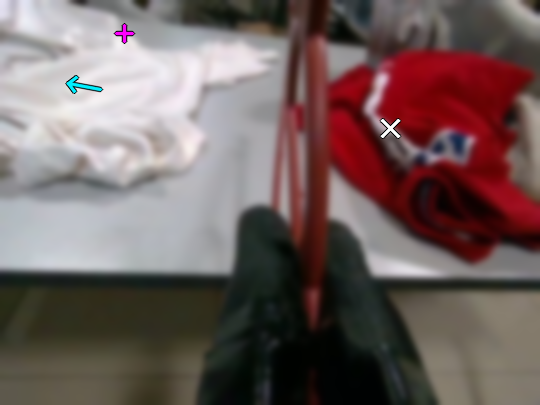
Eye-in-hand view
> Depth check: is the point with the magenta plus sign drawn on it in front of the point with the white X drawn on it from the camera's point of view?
No.
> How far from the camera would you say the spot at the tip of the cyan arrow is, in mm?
Looking through the camera, the spot at the tip of the cyan arrow is about 376 millimetres away.
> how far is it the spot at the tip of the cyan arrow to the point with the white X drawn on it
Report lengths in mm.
The actual distance between the spot at the tip of the cyan arrow and the point with the white X drawn on it is close to 344 millimetres.
